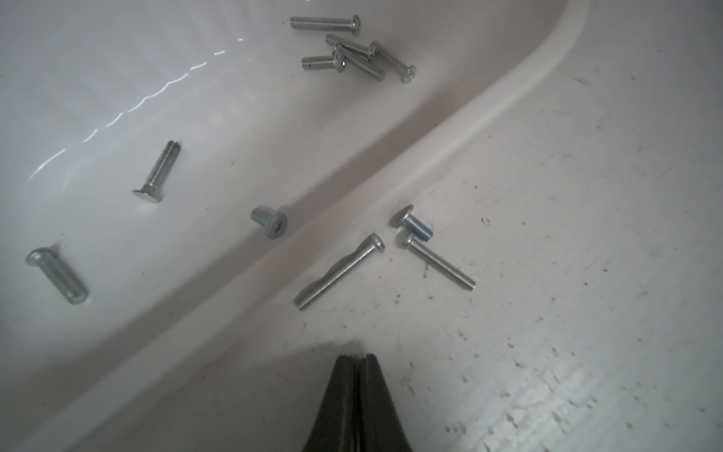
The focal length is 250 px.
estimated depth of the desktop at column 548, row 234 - 11 centimeters
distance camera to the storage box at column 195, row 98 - 15 centimeters
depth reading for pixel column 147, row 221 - 12 centimeters
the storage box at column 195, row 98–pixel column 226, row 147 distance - 4 centimeters
